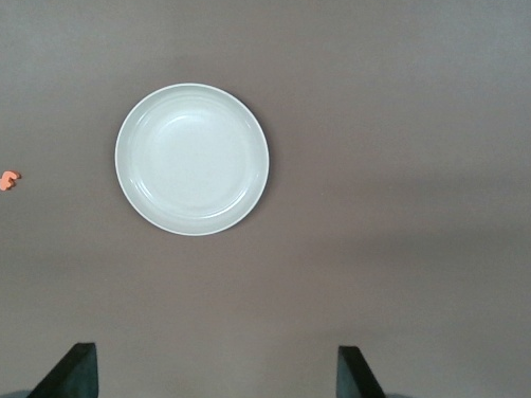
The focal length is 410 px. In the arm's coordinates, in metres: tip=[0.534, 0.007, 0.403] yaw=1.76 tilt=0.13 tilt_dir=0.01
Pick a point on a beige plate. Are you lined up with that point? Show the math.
Beige plate: at (194, 158)
Where the gripper would land: (243, 178)
Error right in the picture ~ -0.065 m
Error up in the picture ~ 0.028 m
Picture right, in the arm's axes = (cos(yaw), sin(yaw)) = (cos(1.76), sin(1.76)) = (-0.188, 0.982)
Picture up, in the arm's axes = (-sin(yaw), cos(yaw)) = (-0.982, -0.188)
Move = error right * picture right + error up * picture up = -0.065 * (-0.188, 0.982) + 0.028 * (-0.982, -0.188) = (-0.015, -0.069) m
Goal = tip + move = (0.534, 0.007) + (-0.015, -0.069) = (0.519, -0.062) m
Distance to move = sqrt((-0.015)**2 + (-0.069)**2) = 0.071 m
Lined up (within 0.02 m)? 0.071 >= 0.02, so no
